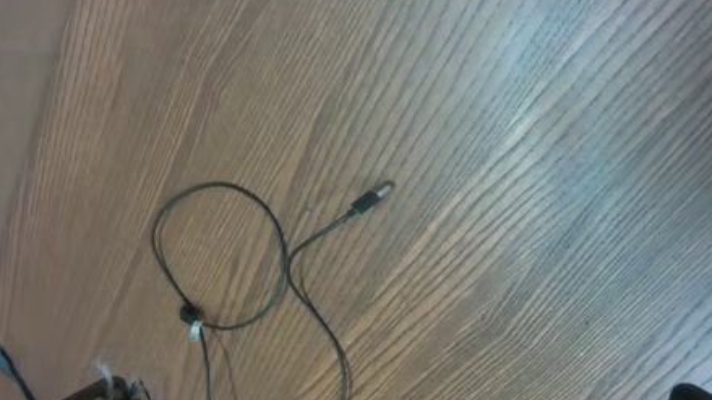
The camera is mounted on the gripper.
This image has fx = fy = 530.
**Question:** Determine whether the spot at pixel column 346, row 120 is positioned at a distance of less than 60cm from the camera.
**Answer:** Yes

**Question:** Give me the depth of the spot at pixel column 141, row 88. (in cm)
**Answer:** It's 48.4cm away.

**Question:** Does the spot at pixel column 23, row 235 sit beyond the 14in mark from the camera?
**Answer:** Yes

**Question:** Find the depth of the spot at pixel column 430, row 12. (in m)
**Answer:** I'd estimate 0.351m.

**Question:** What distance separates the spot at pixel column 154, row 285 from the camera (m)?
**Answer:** Approximately 0.540m.

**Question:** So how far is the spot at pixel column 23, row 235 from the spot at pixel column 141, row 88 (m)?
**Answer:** That's roughly 0.264m.

